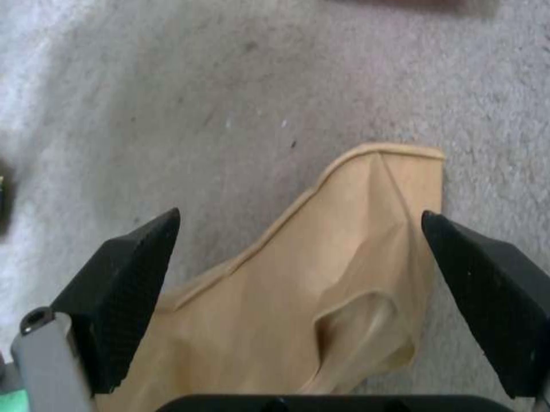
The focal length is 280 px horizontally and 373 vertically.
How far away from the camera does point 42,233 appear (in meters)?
0.218

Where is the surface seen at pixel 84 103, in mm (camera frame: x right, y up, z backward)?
(-165, 66, -239)

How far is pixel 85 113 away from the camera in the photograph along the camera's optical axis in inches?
9.29

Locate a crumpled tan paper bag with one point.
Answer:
[321,286]

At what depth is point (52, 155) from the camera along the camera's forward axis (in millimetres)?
233

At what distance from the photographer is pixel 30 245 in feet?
0.720

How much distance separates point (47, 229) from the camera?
8.59 inches

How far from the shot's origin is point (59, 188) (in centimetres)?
22.4

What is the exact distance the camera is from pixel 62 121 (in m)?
0.240

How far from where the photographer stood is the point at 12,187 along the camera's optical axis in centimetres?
23.8
